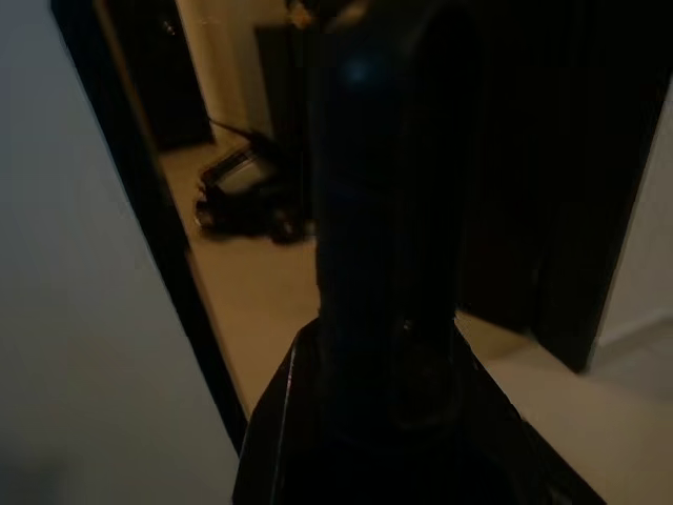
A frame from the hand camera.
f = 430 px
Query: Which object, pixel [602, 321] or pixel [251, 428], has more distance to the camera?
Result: Pixel [602, 321].
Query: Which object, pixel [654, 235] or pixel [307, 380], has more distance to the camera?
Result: Pixel [654, 235].
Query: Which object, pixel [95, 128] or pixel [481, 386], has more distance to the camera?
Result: Pixel [95, 128].
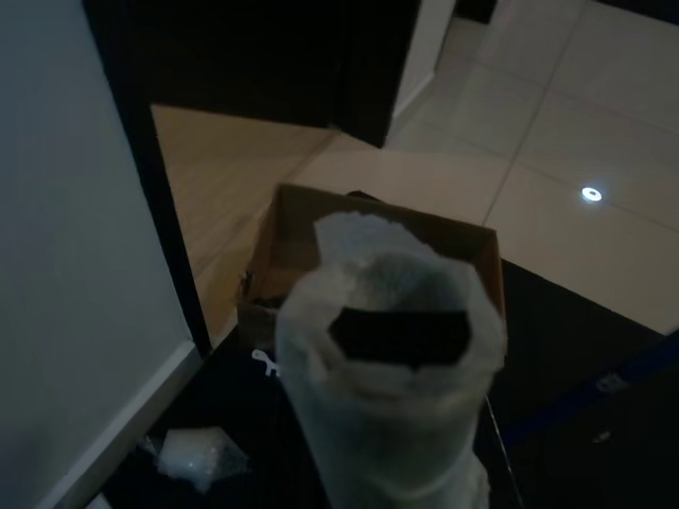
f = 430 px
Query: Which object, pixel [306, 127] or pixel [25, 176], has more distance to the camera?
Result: Pixel [306, 127].
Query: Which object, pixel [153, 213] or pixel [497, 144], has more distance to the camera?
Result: Pixel [497, 144].
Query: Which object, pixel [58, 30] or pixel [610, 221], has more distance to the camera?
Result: Pixel [610, 221].
